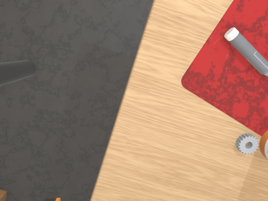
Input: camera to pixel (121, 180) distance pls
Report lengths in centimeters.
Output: 41.3 centimeters
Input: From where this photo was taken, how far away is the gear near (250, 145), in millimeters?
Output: 403 millimeters
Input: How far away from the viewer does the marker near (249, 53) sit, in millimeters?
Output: 354 millimeters
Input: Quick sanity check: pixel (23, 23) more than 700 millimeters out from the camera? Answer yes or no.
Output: yes
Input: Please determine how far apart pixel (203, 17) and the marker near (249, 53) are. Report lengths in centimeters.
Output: 9.0 centimeters
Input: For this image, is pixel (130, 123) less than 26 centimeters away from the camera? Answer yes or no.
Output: no
